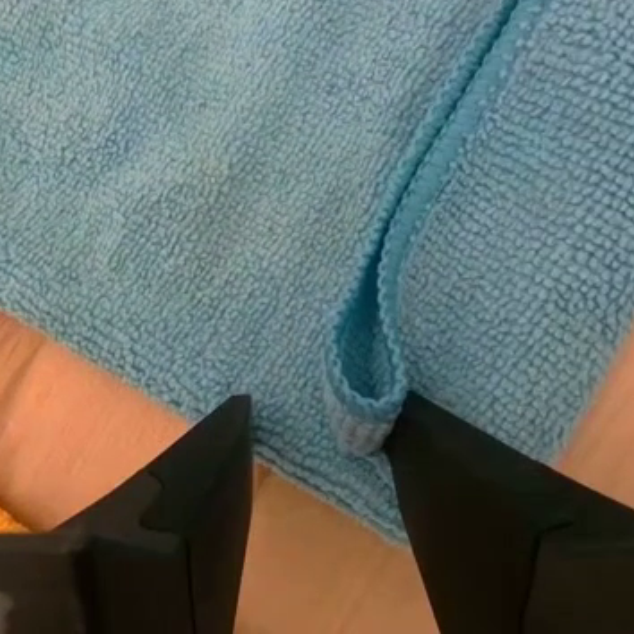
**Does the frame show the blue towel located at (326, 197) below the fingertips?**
No

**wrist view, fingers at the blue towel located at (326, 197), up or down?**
Up

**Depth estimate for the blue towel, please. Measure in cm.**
About 11.8 centimetres

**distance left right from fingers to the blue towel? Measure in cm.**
Right by 0.3 centimetres

